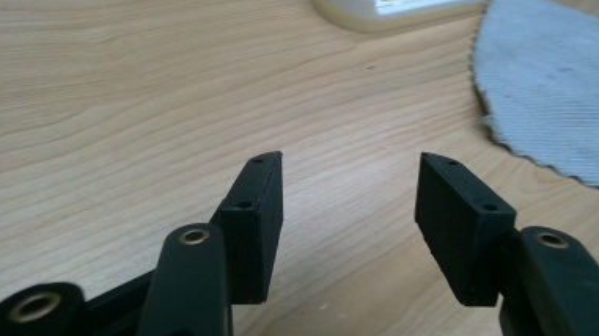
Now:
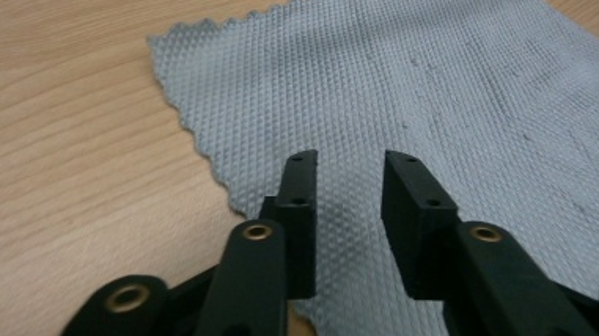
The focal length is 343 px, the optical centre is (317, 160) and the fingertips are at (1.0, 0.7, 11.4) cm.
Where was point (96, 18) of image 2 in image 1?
[179, 60]
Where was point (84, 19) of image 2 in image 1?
[170, 61]
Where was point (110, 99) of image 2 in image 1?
[197, 127]
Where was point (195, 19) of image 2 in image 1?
[259, 63]
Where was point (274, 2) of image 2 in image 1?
[322, 50]
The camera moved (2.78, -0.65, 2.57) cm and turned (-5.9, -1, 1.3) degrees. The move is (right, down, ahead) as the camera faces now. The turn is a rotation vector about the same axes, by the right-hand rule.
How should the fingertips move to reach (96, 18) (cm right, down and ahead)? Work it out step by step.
In image 1: (179, 60)
Lens distortion: small
With the camera's turn undone = (179, 60) rotated by (5.9, 1, -1.3) degrees = (178, 24)
Disparity in x = 178 − 96 = 82 px
Pixels from centre = 178 − 317 = -139 px
Depth = (focal length × move right − pixels from centre × move ahead) / disparity = (343 × 2.78 − (-139) × 2.57) / 82 = (953.54 − (-357.23)) / 82 = 1310.77 / 82 = 16.0 cm
Right of the camera ≈ -10.5 cm
Down from the camera ≈ -6.8 cm
Offset = (right, down, depth) − fingertips = (-10.5, -6.8, 16.0) − (1.0, 0.7, 11.4) = (-11.5, -7.5, 4.6) cm
Between the fingers? no
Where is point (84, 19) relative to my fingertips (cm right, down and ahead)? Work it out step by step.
In image 1: (170, 61)
Lens distortion: small
With the camera's turn undone = (170, 61) rotated by (5.9, 1, -1.3) degrees = (169, 26)
Disparity in x = 169 − 84 = 85 px
Pixels from centre = 169 − 317 = -148 px
Depth = (focal length × move right − pixels from centre × move ahead) / disparity = (343 × 2.78 − (-148) × 2.57) / 85 = (953.54 − (-380.36)) / 85 = 1333.9 / 85 = 15.7 cm
Right of the camera ≈ -10.9 cm
Down from the camera ≈ -6.5 cm
Offset = (right, down, depth) − fingertips = (-10.9, -6.5, 15.7) − (1.0, 0.7, 11.4) = (-11.9, -7.2, 4.3) cm
Between the fingers? no
